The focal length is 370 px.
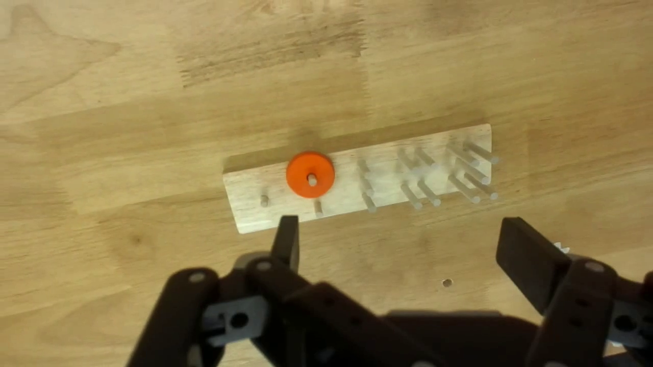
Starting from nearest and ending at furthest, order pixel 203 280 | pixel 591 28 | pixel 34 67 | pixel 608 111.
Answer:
pixel 203 280 → pixel 34 67 → pixel 591 28 → pixel 608 111

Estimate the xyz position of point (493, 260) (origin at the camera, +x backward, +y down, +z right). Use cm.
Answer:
(-36.1, 7.3, 16.0)

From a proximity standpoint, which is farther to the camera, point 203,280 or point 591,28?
point 591,28

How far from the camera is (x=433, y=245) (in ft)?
1.139

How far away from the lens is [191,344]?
83mm

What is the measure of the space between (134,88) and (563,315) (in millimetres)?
280

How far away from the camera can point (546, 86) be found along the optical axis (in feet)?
0.998

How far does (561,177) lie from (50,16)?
0.414 metres

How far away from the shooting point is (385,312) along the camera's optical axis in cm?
36.7

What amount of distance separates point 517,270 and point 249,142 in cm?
20.9

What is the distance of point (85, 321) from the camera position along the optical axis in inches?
12.94

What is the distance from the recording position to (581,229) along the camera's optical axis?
1.180 feet

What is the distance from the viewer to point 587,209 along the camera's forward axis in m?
0.352

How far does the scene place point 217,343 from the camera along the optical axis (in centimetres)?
11.1

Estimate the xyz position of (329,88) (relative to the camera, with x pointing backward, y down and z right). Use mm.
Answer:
(-283, -74, 1)

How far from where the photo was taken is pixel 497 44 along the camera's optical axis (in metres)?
0.287

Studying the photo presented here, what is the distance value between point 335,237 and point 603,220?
0.259 m

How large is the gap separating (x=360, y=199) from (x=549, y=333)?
9.13 inches

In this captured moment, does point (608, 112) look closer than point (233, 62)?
No

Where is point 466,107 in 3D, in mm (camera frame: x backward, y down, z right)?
(-303, -63, 112)

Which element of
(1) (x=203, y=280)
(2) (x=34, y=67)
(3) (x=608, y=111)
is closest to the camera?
(1) (x=203, y=280)

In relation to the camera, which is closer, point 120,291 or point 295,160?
point 295,160

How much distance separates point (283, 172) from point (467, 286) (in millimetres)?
218
